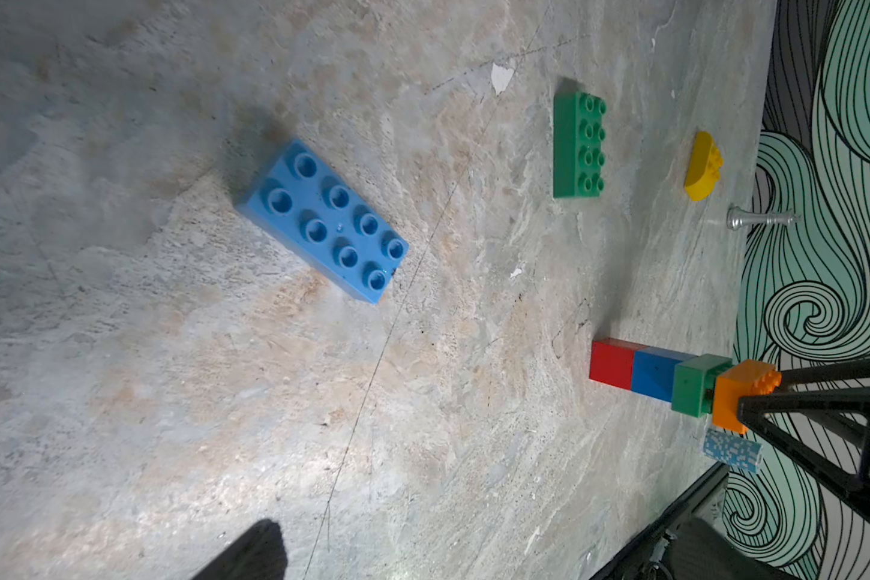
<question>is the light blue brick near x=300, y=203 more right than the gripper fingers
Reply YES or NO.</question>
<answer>NO</answer>
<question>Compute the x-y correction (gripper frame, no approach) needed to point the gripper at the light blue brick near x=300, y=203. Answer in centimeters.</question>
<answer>It's 6.9 cm left and 5.0 cm up in the gripper's frame.</answer>
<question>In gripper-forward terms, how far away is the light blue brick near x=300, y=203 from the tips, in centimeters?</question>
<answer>The light blue brick near x=300, y=203 is 9.4 cm ahead.</answer>
